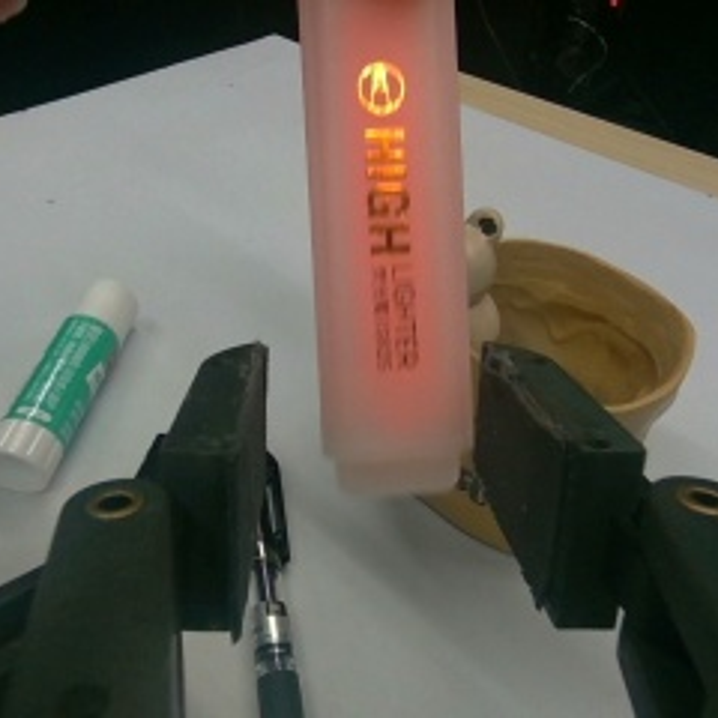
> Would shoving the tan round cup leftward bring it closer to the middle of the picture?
yes
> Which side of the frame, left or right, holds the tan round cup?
right
